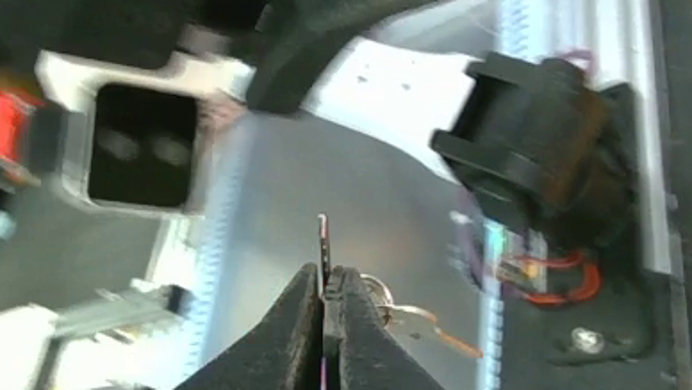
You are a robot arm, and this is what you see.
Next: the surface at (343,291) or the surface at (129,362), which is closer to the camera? That would be the surface at (343,291).
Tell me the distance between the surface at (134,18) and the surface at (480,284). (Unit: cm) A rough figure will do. ~39 centimeters
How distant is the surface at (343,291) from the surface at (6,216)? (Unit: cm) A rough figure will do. Just about 423 centimeters.
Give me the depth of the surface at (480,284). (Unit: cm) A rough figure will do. Somewhere near 55 centimeters.
